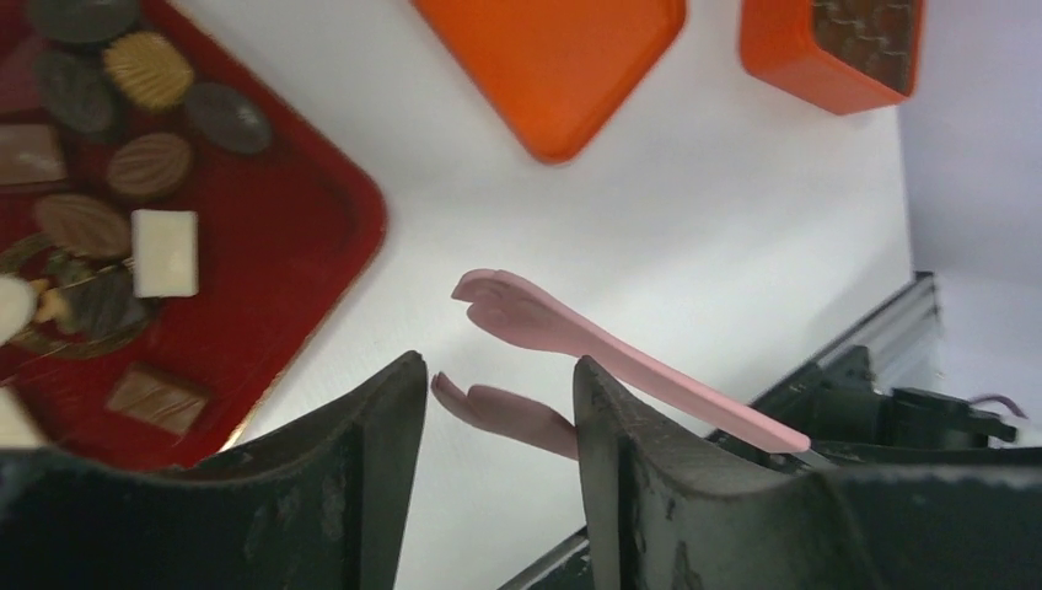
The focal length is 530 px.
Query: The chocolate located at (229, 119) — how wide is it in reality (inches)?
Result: Approx. 1.0 inches.
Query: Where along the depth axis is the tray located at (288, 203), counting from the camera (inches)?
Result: Approx. 10.2 inches.
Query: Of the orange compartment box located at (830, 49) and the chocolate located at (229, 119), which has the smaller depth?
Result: The chocolate.
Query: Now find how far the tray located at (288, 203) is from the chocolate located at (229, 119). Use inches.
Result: Approx. 1.8 inches.
